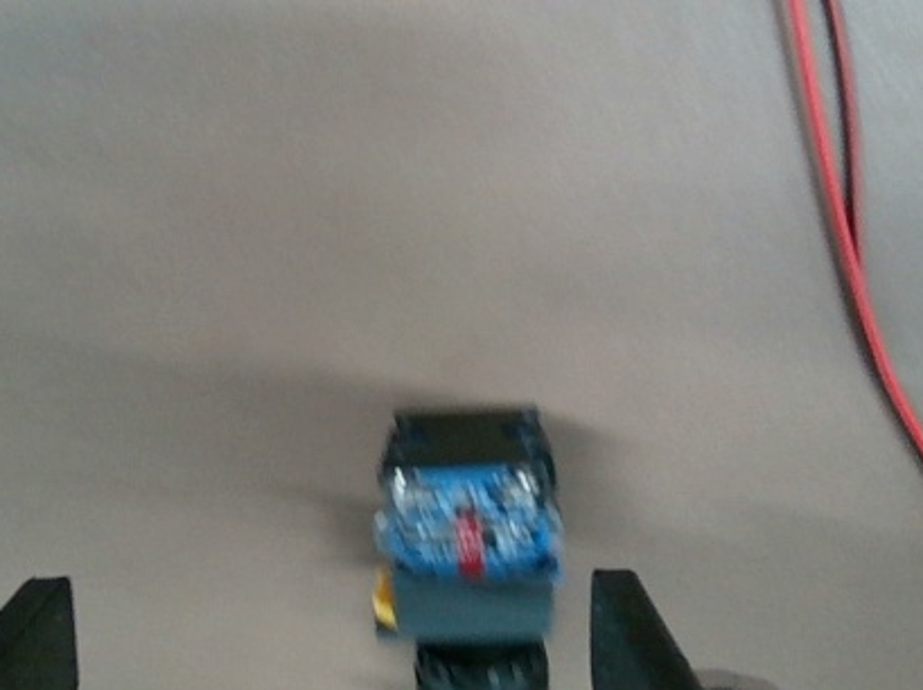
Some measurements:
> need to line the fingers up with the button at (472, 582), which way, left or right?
Right
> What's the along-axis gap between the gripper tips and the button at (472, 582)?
1.1cm
